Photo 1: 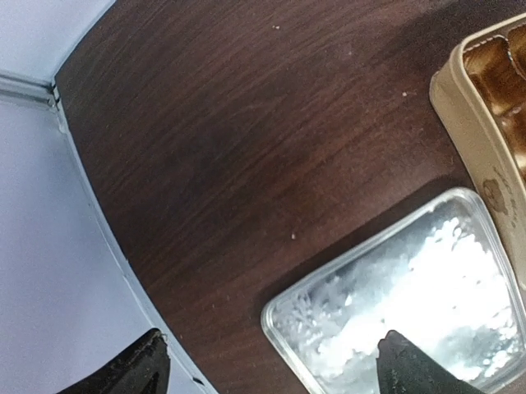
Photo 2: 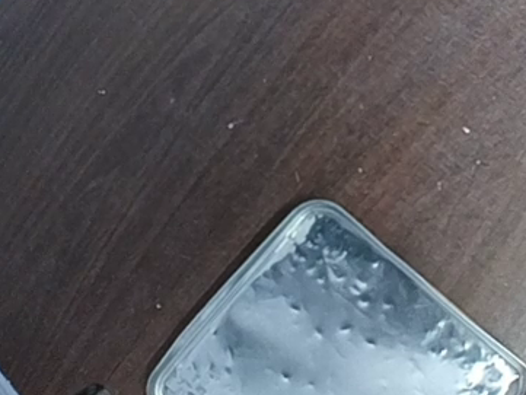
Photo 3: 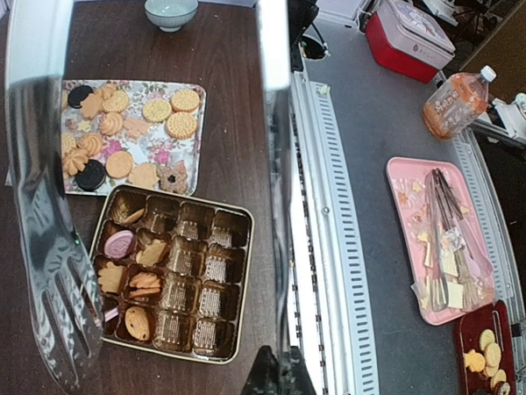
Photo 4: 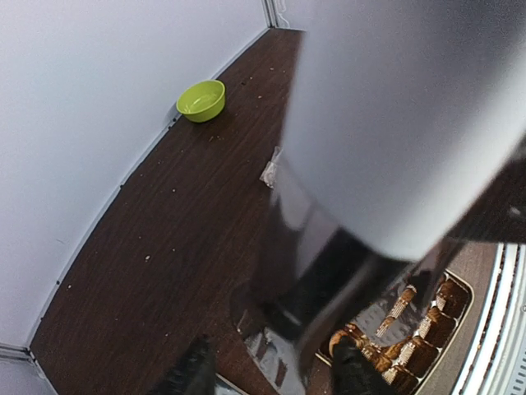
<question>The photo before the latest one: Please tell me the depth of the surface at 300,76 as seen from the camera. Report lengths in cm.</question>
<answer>Approx. 55.6 cm</answer>
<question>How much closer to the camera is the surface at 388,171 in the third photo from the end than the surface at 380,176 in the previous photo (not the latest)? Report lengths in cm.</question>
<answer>20.0 cm</answer>
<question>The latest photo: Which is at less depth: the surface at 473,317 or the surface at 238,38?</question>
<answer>The surface at 473,317</answer>
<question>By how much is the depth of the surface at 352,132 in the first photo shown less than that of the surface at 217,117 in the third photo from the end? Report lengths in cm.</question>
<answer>14.6 cm</answer>
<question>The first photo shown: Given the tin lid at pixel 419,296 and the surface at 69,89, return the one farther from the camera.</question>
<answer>The surface at 69,89</answer>
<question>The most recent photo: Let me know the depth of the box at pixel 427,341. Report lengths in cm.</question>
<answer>Approx. 29.5 cm</answer>
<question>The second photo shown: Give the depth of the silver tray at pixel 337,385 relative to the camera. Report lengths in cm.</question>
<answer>Approx. 28.6 cm</answer>
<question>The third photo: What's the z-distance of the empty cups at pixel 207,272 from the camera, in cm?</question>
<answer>Approx. 34.8 cm</answer>
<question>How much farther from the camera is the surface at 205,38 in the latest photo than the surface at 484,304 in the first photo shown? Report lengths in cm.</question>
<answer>45.3 cm</answer>
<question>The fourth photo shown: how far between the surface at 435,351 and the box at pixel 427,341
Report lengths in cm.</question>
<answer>Approx. 3.5 cm</answer>
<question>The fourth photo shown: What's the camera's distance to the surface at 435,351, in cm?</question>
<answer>Approx. 26.1 cm</answer>
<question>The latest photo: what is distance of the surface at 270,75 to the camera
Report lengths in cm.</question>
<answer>Approx. 62.6 cm</answer>
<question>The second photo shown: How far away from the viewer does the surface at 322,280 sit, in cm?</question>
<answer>Approx. 29.4 cm</answer>
